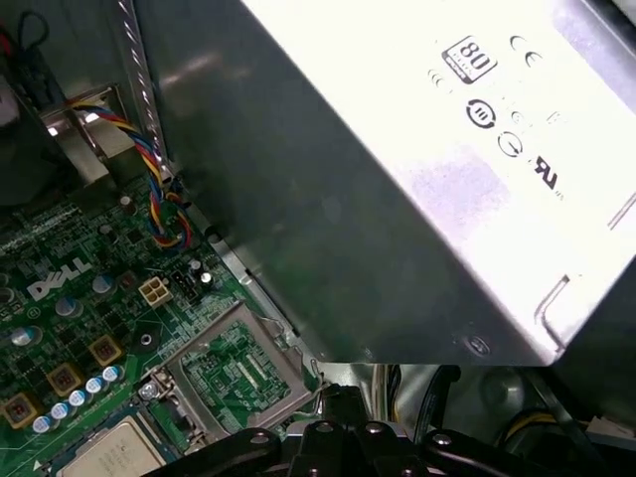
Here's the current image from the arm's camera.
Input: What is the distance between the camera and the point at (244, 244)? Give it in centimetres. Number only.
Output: 18.0
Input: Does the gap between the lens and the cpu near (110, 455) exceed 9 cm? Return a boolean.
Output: true
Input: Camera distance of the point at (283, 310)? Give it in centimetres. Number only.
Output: 20.1
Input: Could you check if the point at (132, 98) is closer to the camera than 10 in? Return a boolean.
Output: true
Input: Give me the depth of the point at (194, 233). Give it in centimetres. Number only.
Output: 19.9
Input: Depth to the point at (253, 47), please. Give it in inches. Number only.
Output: 3.0
